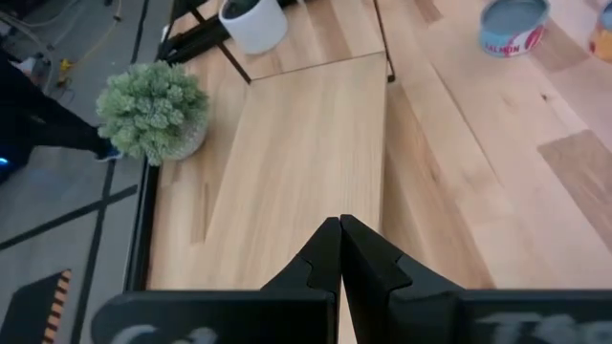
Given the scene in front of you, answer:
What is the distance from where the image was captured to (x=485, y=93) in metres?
0.34

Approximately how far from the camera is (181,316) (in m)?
0.04

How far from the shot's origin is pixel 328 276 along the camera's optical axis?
0.06 meters

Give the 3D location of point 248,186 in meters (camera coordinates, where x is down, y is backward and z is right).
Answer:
(0.013, -0.357, -0.070)

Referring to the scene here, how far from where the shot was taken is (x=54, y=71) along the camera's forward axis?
144.41 inches

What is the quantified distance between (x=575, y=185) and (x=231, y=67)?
519 mm

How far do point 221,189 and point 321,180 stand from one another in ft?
0.42

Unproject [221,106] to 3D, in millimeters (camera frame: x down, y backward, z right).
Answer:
(-116, -520, -147)

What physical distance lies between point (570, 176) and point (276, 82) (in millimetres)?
336

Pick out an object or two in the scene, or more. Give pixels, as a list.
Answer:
- shelf board (287, 258)

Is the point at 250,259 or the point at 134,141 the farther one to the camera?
the point at 134,141

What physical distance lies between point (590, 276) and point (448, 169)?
5.44 inches

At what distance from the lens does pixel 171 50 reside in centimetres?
65.5

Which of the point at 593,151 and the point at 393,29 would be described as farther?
the point at 393,29

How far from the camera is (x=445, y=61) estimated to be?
0.38 meters

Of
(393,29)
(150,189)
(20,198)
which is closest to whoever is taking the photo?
(393,29)

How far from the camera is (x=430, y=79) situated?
378 mm

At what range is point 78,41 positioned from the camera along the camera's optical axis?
149.92 inches
